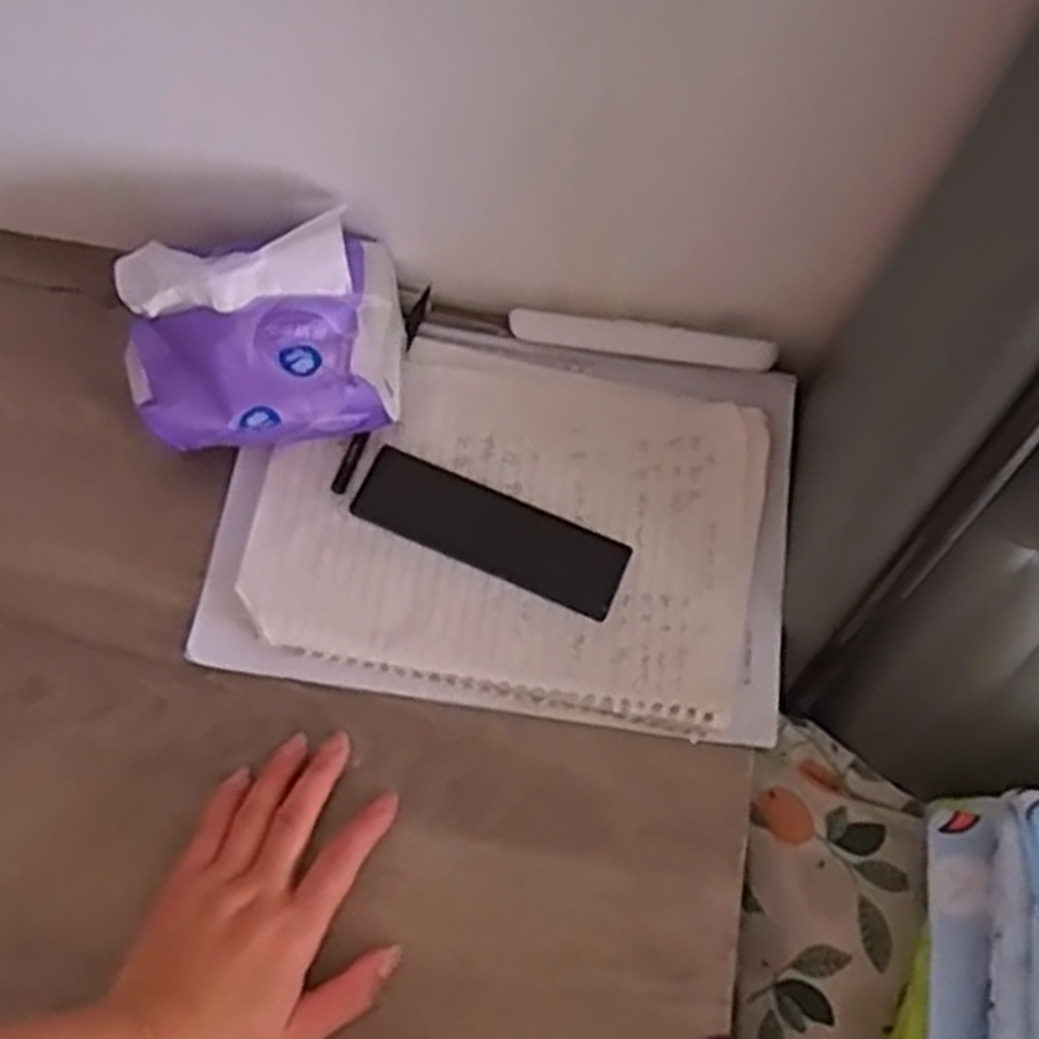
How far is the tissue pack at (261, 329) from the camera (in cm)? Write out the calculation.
Endpoints: (125, 357), (401, 313)
True size ≈ 14.3 cm
Apparent size = sqrt((401 - 125)^2 + (357 - 313)^2) = 279 px
Focal length ≈ 1040 px
Distance = focal length * true size / apparent size = 1040 * 14.3 / 279 = 53.3 cm
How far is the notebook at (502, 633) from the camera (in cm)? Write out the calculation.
Endpoints: (264, 473), (753, 573)
True size ≈ 26.2 cm
Apparent size = sqrt((753 - 264)^2 + (573 - 473)^2) = 499 px
Distance = focal length * true size / apparent size = 1040 * 26.2 / 499 = 54.6 cm
